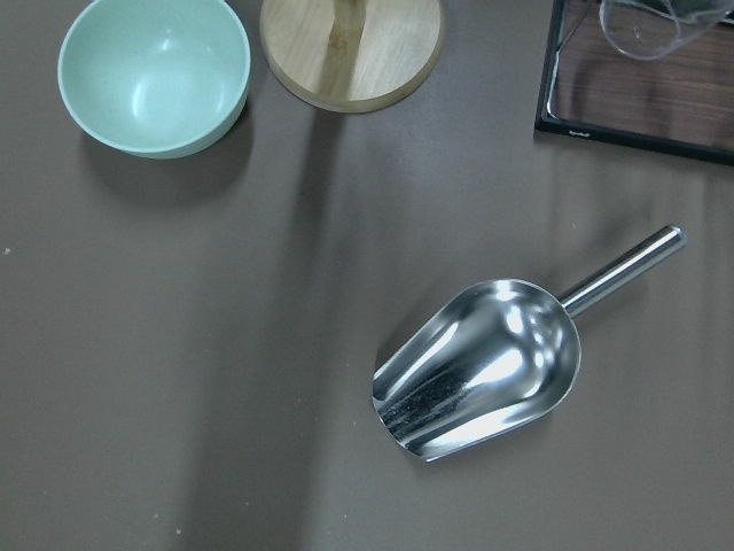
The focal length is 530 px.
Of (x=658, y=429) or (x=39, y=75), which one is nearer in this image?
(x=658, y=429)

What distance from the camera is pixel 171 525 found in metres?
0.374

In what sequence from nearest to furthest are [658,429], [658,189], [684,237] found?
[684,237], [658,429], [658,189]

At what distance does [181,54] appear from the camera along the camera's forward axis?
0.422m

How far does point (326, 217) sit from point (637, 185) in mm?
245

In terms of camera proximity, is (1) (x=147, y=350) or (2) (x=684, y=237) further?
(1) (x=147, y=350)

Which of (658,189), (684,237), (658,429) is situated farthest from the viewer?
(658,189)

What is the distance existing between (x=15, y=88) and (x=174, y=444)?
31.3 centimetres

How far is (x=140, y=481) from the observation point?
0.378m

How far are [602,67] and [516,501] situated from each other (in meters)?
0.343

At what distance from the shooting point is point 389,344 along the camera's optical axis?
1.297 ft

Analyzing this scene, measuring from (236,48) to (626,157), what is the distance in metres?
0.312

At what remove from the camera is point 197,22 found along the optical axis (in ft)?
1.331

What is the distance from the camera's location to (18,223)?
16.09 inches

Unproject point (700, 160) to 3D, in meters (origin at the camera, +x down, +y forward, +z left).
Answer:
(-0.090, 0.420, -0.263)

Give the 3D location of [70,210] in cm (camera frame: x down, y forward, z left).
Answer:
(-4.9, 41.1, 23.1)

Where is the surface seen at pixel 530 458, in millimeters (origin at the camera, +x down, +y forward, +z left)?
(133, 383, -117)

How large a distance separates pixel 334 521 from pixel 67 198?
0.317 meters

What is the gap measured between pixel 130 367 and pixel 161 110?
0.657ft

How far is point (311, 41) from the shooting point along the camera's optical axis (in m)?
0.424

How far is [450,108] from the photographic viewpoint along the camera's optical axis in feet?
1.401

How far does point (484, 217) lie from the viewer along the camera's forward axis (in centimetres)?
41.2

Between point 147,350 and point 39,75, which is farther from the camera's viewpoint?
point 39,75
